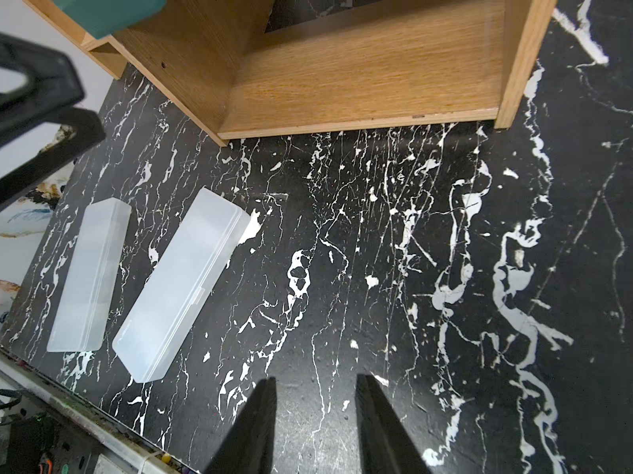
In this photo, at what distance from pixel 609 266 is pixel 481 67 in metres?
0.173

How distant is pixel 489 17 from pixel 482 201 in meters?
0.162

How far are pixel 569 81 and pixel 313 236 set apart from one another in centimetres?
24.8

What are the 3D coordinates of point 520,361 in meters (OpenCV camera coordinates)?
(0.138, 0.079, 0.179)

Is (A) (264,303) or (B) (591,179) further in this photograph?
(A) (264,303)

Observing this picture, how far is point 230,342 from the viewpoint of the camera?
0.890 feet

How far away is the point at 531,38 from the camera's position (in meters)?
0.160

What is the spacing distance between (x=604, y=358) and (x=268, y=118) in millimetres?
348

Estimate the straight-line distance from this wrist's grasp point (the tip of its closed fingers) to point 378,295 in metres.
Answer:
0.144

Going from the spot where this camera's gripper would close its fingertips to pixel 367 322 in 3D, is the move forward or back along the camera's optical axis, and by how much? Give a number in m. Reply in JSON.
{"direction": "forward", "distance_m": 0.130}

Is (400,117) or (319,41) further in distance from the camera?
(319,41)

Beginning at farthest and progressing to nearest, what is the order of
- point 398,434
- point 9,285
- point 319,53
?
point 9,285, point 319,53, point 398,434

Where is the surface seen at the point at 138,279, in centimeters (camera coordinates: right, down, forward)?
(-24.0, 5.4, 35.6)

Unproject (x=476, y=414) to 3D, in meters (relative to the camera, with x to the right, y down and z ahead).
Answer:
(0.109, 0.113, 0.180)

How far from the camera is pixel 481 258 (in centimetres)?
20.7

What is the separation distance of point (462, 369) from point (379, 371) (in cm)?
5.9

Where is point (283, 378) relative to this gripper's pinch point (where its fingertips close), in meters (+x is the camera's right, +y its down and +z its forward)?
(-0.030, 0.068, 0.143)

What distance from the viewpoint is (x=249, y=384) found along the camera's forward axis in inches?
9.80

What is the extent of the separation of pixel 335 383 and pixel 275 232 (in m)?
0.151

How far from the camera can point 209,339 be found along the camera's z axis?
283 millimetres

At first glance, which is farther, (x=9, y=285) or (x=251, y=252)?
(x=9, y=285)

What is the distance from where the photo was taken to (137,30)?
254mm

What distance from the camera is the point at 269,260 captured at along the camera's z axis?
0.930 feet

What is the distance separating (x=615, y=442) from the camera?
153 millimetres

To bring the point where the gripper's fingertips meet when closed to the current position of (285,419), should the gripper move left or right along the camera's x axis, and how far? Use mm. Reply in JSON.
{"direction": "left", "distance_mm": 27}

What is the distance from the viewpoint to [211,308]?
0.295 metres

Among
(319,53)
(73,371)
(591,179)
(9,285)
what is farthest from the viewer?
(9,285)
